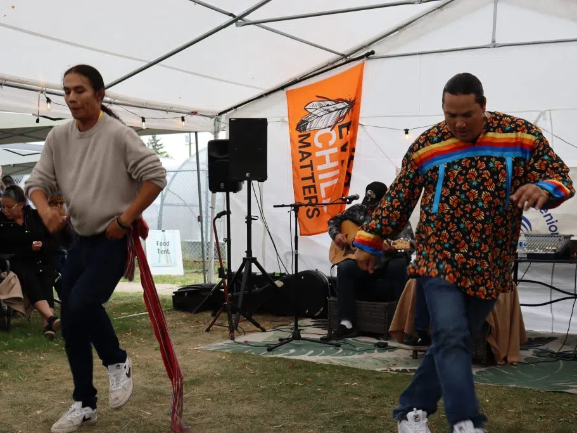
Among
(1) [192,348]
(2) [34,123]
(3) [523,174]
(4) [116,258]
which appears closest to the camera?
(3) [523,174]

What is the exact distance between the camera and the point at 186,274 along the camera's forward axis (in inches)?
507

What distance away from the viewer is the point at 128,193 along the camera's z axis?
2.80m

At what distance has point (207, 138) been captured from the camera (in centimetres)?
2735

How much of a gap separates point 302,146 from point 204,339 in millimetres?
2830

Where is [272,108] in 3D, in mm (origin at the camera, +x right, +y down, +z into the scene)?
(-200, -1371, 7889)

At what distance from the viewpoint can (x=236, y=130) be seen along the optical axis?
6041mm

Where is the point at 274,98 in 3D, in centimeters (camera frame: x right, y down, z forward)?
(-18, -149, 786)

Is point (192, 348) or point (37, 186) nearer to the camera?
point (37, 186)

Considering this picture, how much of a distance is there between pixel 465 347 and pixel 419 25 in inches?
208

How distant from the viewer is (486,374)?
4.43m

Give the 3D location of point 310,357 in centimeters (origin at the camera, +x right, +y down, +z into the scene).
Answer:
(17, 111, 489)

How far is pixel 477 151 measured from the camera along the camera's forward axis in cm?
234

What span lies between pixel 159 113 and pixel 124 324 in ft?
8.99

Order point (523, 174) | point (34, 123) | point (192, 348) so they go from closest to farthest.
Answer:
point (523, 174) → point (192, 348) → point (34, 123)

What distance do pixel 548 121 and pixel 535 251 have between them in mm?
1628

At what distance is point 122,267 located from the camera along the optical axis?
2.80 m

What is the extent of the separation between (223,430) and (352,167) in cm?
457

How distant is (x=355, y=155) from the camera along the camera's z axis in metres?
7.22

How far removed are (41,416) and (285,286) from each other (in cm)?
389

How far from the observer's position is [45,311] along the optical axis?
5.84 metres

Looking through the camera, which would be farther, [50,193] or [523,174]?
[50,193]
